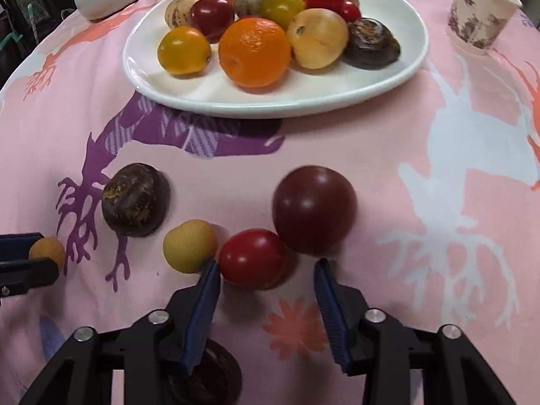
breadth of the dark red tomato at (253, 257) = 29 millimetres
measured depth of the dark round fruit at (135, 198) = 129 millimetres
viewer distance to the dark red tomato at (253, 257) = 109 millimetres
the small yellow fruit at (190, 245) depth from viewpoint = 120 millimetres
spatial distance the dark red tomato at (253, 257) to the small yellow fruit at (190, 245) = 32 millimetres
